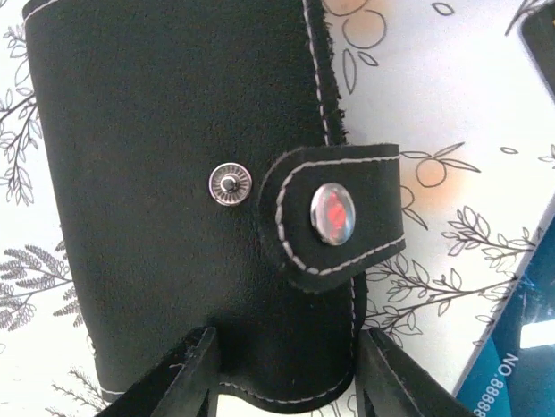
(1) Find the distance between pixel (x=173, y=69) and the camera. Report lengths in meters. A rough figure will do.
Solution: 0.08 meters
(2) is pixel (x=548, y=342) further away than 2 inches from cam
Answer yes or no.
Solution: Yes
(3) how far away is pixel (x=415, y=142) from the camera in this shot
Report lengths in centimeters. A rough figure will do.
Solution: 9 centimeters
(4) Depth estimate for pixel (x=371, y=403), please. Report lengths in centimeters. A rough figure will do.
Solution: 7 centimeters
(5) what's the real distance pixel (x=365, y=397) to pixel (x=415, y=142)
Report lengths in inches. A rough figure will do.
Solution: 2 inches
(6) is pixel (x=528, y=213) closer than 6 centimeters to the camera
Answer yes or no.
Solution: No
